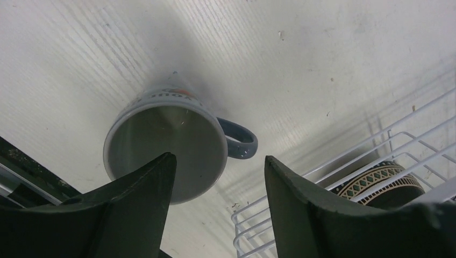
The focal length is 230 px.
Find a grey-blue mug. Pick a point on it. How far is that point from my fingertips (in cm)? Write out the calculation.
Where the fingertips would meet: at (218, 158), depth ≈ 14.9 cm
Grey-blue mug: at (165, 123), depth ≈ 20.8 cm
Ahead = object depth - fingertip depth = 20.8 - 14.9 = 5.9 cm
Right of the fingertips ≈ -5.0 cm
Down from the fingertips ≈ -2.5 cm
Straight-line distance = √(ahead² + right² + down²) = √(5.9² + (-5.0)² + (-2.5)²) = 8.1 cm
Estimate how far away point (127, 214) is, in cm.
7.8
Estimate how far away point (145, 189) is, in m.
0.096
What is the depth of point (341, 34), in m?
0.212
